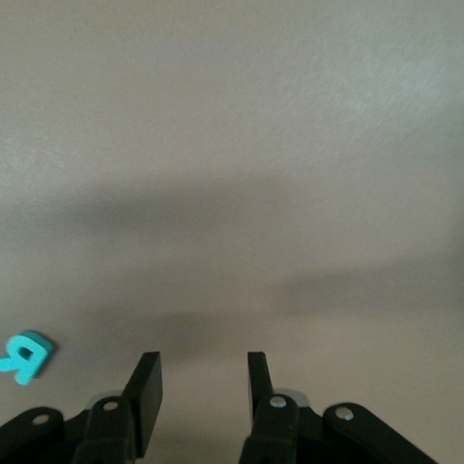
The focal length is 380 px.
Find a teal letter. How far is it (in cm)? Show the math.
Position in the image: (29, 350)
Edges: (15, 369), (37, 334)
Apparent size = sqrt((37 - 15)**2 + (369 - 334)**2) = 41 px
Actual size ~ 2.8 cm
Distance = focal length * actual size / apparent size = 380 * 2.8 / 41 = 26.0 cm
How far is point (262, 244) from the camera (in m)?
0.228
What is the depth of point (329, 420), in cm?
10.5
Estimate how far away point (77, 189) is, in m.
0.229
